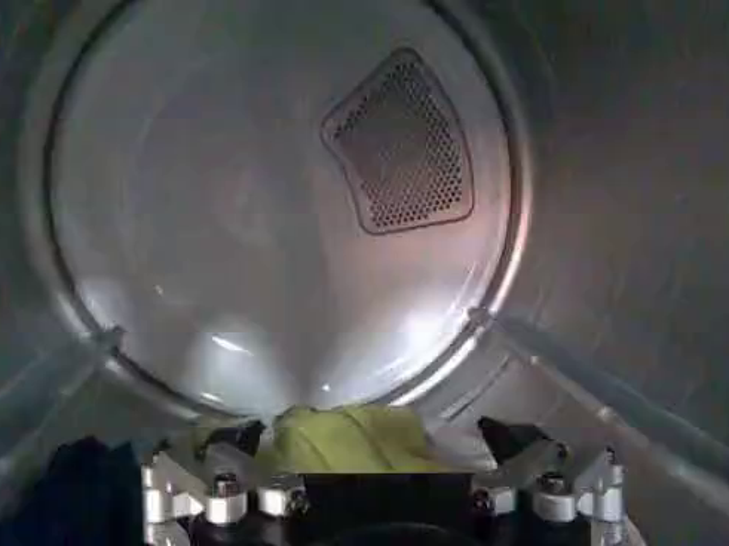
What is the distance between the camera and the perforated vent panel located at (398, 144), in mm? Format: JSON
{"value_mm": 648}
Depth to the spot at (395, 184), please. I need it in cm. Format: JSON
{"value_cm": 66.4}
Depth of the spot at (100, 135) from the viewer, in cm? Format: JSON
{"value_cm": 56.6}
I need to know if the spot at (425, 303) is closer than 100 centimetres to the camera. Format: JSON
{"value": true}
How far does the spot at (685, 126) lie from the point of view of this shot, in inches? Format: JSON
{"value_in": 15.7}
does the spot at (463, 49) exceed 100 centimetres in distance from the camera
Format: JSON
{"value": false}
